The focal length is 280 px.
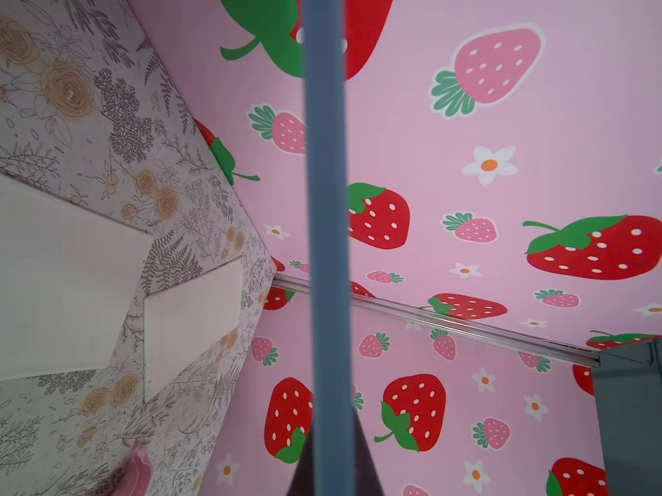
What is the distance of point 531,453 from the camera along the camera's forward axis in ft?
2.15

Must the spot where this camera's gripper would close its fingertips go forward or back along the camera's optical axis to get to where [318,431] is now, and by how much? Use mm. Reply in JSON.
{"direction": "back", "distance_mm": 43}

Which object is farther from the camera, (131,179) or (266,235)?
(266,235)

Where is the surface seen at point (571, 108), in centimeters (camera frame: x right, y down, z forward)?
(23.0, -12.5, 25.6)

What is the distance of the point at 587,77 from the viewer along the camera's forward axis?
0.763 ft

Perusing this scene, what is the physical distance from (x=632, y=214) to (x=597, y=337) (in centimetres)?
48.5

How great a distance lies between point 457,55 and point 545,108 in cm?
10.3

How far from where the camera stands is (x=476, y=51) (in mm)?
243

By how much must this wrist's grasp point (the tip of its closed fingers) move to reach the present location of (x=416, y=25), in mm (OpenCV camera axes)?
(69, -232, 147)

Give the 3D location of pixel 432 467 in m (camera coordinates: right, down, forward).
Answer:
(0.252, 0.508, 0.657)

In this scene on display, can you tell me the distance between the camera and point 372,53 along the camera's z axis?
0.27 metres

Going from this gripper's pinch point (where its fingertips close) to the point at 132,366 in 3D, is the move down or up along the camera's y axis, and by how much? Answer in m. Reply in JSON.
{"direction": "down", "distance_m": 0.094}

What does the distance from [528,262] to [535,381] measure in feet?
1.47

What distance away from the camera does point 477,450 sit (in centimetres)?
66.3

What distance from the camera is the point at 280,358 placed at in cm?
78.2

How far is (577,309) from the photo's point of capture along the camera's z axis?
1.837ft

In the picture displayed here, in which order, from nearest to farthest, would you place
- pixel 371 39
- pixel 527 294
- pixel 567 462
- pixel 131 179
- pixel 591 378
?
1. pixel 371 39
2. pixel 131 179
3. pixel 527 294
4. pixel 567 462
5. pixel 591 378

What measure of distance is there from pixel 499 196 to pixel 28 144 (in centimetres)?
49.3

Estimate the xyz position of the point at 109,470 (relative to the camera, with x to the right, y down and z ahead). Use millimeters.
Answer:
(-291, 275, 372)

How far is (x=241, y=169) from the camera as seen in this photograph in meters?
0.47

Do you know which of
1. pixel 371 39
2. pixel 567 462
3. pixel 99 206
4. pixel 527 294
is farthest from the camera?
pixel 567 462

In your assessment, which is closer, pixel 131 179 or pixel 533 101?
pixel 533 101

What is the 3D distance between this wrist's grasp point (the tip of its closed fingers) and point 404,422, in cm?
73.2

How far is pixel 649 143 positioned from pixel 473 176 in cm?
16.1

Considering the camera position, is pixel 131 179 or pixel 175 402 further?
pixel 175 402

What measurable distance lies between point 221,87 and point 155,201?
0.510ft

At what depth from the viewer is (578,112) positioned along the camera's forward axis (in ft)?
0.84
